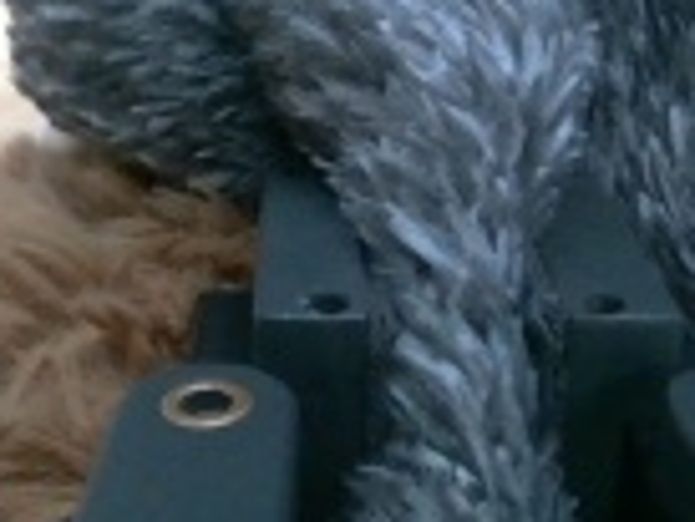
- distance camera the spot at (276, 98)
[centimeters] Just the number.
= 10.4
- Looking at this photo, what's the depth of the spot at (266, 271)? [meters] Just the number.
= 0.090
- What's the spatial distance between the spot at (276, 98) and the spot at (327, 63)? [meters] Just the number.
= 0.008
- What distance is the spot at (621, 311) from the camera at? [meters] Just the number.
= 0.084
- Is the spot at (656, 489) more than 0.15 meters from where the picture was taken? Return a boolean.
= False
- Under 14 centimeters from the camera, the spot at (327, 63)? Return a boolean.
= True
